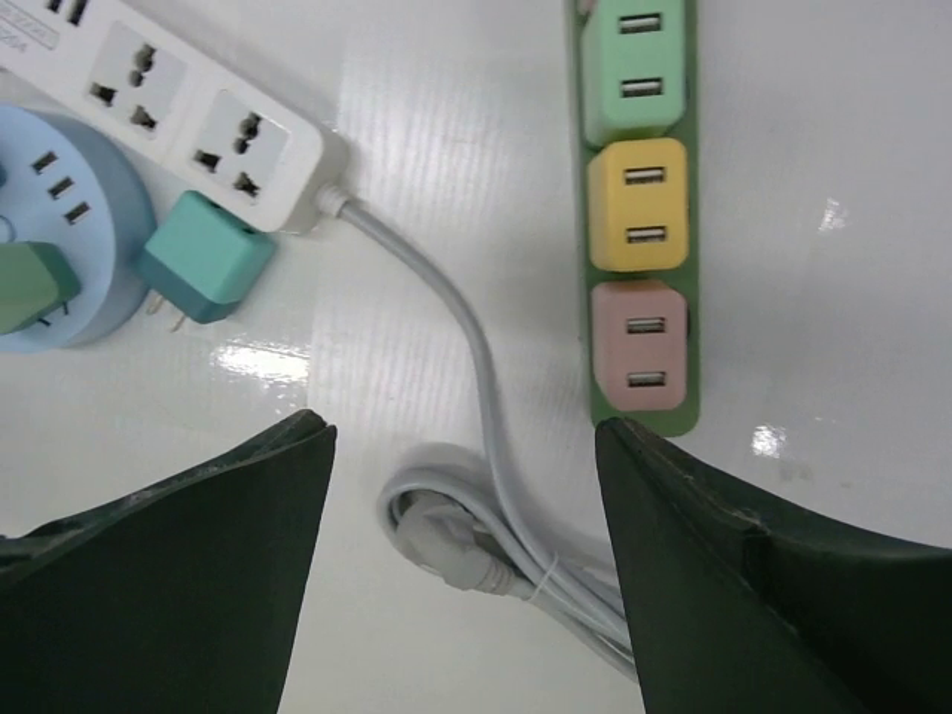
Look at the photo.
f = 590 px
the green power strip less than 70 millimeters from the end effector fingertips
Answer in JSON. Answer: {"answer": false}
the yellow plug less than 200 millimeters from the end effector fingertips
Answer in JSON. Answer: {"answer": true}
